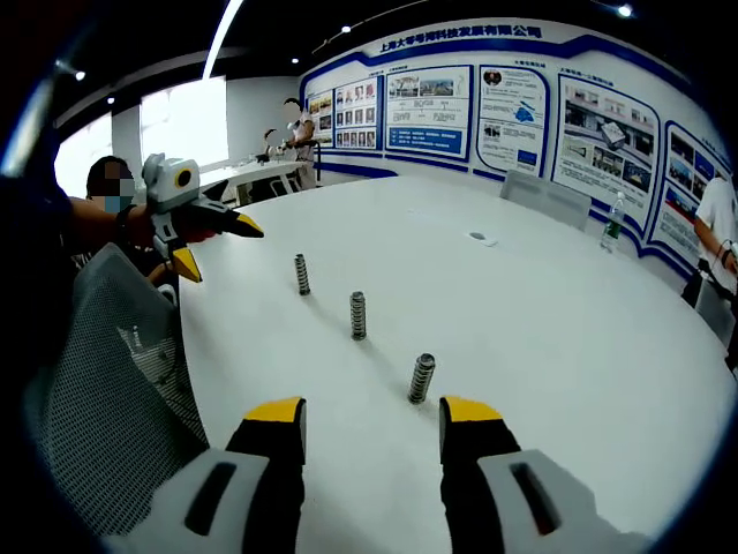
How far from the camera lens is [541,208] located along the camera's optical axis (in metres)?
0.822

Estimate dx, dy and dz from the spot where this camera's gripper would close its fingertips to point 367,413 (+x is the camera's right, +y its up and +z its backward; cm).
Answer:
(-0.9, -5.0, -6.4)

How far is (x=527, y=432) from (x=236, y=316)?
1.181 feet

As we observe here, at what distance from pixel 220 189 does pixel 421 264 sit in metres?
0.665

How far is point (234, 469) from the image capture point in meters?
0.049

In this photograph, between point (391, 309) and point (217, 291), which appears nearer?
point (391, 309)

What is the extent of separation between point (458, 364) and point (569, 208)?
3.126 ft

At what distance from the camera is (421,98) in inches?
79.37

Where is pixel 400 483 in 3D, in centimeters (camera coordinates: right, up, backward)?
(2.0, -14.8, -13.7)

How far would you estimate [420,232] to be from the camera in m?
0.527

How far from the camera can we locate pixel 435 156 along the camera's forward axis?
2267 millimetres

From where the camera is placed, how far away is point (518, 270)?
15.81 inches

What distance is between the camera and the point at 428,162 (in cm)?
236.9

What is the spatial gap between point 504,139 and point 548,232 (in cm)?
160.9

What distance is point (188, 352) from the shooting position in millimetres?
227

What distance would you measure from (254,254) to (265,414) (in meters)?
0.416

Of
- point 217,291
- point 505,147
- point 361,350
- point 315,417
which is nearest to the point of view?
point 315,417

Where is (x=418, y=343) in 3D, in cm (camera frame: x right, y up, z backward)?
(4.9, -6.5, -26.0)

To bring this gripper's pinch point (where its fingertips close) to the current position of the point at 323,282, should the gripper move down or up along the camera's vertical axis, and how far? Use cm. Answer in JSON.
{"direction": "up", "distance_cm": 6.5}

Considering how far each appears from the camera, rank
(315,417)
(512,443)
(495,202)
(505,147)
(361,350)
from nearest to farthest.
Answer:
(512,443)
(315,417)
(361,350)
(495,202)
(505,147)

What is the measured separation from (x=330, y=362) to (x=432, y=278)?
0.211 metres

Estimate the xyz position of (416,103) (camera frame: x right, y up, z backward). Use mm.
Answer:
(475, 1979, -2089)

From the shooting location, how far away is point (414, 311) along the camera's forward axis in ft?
1.007

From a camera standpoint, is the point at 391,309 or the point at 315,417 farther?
the point at 391,309

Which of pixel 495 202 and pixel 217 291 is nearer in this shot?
pixel 217 291

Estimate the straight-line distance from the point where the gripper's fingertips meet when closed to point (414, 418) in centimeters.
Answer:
8.6

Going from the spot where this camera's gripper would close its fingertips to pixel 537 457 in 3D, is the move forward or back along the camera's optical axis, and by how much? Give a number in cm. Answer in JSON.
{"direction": "back", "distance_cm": 7.9}
